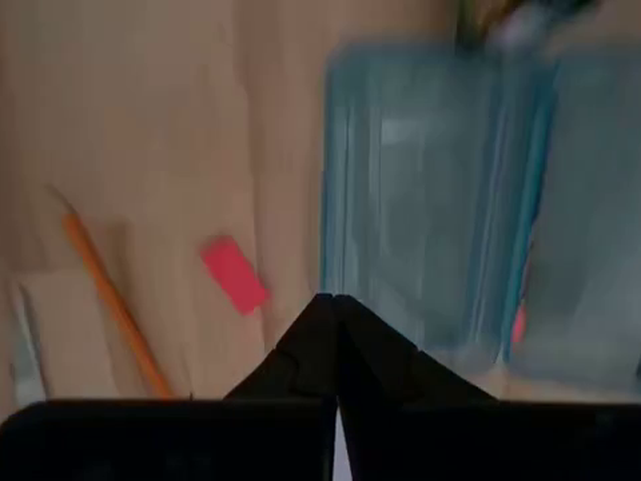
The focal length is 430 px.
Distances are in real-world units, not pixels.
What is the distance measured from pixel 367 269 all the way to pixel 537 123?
141 mm

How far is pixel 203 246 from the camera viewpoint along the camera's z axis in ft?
0.779

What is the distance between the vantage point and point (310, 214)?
0.824 feet

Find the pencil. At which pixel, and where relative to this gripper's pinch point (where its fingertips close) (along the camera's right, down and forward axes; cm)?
(112, 305), offset (-12.0, 1.6, 12.3)

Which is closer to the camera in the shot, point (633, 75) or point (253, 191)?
point (253, 191)

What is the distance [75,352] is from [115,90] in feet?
0.472

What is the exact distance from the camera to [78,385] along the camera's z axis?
240 millimetres

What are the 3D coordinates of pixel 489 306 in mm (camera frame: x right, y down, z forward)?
(119, 47, 311)

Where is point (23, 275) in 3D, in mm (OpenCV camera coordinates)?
(-154, 18, 215)

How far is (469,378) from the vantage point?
32.7 cm

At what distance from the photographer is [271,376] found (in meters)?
0.065

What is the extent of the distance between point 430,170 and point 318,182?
0.071m

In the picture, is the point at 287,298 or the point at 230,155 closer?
the point at 230,155

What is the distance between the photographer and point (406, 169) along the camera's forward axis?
26.0 centimetres

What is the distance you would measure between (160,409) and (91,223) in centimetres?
21.2

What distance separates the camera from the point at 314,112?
0.771 ft

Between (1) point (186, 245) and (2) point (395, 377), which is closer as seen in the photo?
(2) point (395, 377)

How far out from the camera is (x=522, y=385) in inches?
13.62
